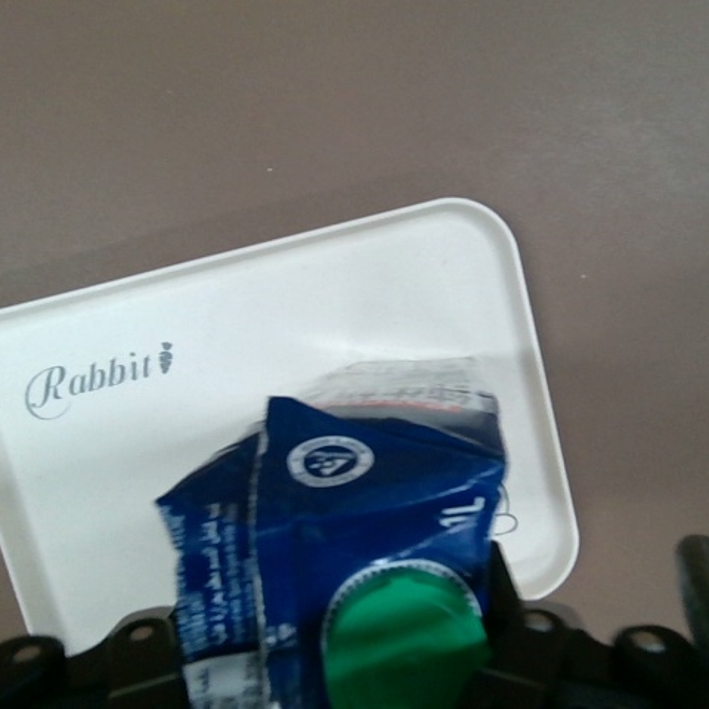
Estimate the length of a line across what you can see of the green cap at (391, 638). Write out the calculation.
Physical size ≈ 3.1 cm
Endpoints: (324, 638), (486, 638)
Size in pixels = 486 - 324 = 162 px
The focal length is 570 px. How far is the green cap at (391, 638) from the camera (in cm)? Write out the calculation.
Depth = focal length · physical size / size in pixels = 570 · 3.1 / 162 = 10.9 cm
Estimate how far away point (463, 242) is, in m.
0.296
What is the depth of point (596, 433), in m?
0.311
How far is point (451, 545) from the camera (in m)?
0.113
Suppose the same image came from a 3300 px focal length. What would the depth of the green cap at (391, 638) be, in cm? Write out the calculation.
Depth = focal length · physical size / size in pixels = 3300 · 3.1 / 162 = 63.1 cm
